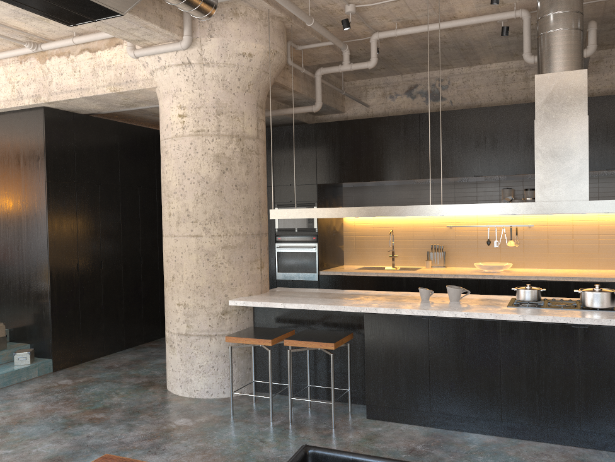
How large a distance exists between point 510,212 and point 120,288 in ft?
16.8

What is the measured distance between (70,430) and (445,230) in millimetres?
5530

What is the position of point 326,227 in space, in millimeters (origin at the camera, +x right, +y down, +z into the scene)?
(270, -50, 8104)

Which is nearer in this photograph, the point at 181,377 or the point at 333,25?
the point at 181,377

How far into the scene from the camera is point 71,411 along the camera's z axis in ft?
16.6

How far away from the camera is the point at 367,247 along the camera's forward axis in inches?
338

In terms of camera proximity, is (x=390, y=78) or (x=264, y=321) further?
(x=390, y=78)

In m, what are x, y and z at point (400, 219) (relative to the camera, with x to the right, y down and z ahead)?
(1.39, -0.17, 8.37)

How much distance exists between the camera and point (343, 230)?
8748mm

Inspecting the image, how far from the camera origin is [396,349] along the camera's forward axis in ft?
15.0

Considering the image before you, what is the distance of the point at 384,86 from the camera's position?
8.43 metres

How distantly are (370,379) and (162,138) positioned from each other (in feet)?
9.95

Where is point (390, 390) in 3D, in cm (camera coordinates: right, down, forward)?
(68, 132, 460)

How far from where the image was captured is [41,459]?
4042mm

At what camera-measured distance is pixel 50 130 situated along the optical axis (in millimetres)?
6398

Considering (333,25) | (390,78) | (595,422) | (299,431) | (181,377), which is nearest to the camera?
(595,422)

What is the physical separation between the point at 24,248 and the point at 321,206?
382 cm

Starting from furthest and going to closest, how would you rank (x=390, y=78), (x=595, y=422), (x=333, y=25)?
(x=390, y=78) → (x=333, y=25) → (x=595, y=422)

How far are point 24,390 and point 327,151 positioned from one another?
4634 millimetres

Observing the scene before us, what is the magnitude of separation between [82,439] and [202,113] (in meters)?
2.98

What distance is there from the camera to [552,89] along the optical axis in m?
4.30

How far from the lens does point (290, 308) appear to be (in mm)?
4962

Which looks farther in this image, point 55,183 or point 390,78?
point 390,78
